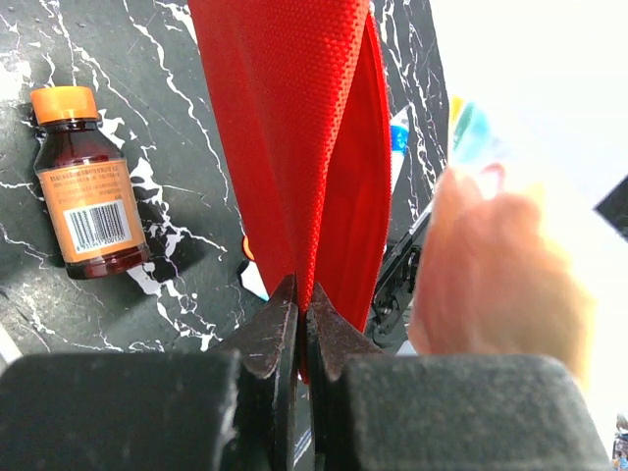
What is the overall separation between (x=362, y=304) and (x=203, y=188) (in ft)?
0.565

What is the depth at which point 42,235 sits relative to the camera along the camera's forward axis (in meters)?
0.215

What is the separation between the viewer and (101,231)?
19.8 cm

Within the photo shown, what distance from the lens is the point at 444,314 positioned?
0.127 meters

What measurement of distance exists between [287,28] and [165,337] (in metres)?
0.241

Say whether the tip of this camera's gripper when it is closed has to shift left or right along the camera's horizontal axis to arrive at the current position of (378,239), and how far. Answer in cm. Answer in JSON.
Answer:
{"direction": "right", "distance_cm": 3.0}

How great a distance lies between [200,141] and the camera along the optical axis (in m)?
0.285

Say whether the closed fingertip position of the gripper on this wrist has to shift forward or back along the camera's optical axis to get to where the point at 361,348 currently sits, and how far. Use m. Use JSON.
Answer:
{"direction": "back", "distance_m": 0.068}

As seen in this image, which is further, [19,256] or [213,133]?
[213,133]

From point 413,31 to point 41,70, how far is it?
0.447 meters

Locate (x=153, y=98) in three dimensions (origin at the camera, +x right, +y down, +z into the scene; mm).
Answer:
(-103, -94, 256)

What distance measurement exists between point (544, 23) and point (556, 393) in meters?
0.639

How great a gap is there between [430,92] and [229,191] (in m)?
0.379

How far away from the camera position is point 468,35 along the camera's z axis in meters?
0.572

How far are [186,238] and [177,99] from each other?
0.099m

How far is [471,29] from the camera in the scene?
566mm

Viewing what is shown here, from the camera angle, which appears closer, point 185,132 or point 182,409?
point 182,409

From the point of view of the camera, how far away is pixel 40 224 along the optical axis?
21.4 centimetres

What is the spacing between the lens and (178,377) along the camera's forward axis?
32 millimetres

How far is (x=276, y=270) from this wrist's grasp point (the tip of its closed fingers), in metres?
0.023

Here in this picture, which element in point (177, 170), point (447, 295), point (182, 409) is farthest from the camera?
point (177, 170)

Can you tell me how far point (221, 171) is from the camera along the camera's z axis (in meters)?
0.300

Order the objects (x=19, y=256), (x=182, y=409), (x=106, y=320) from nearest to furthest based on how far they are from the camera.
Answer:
(x=182, y=409)
(x=19, y=256)
(x=106, y=320)

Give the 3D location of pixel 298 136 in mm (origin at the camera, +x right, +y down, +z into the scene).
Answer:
(-2, -26, 100)

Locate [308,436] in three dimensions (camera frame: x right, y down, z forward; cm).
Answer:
(0.2, 20.8, 40.1)

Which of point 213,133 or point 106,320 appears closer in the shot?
point 106,320

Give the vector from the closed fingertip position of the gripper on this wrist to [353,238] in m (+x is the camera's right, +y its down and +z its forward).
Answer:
(0.021, -0.019, 0.007)
